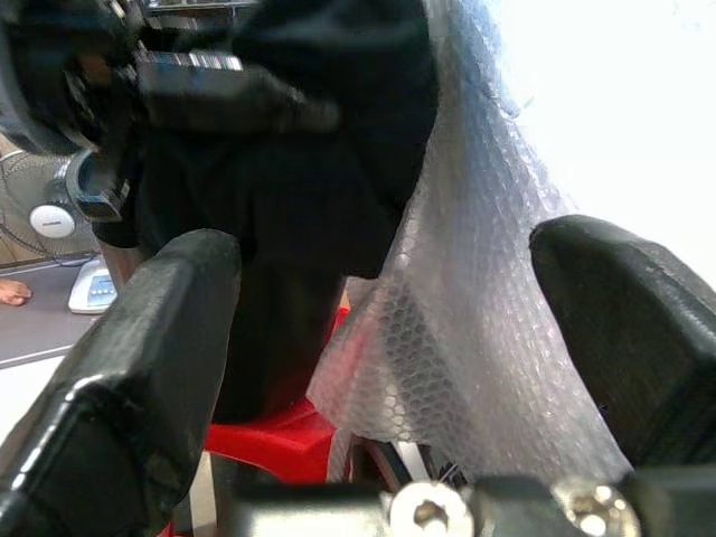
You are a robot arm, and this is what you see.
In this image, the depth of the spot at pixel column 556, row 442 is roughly 0.18 m.
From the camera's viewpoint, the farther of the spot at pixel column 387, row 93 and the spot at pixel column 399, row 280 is the spot at pixel column 399, row 280.
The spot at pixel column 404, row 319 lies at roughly 0.28 m from the camera.
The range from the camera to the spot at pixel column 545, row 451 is 0.19 m.
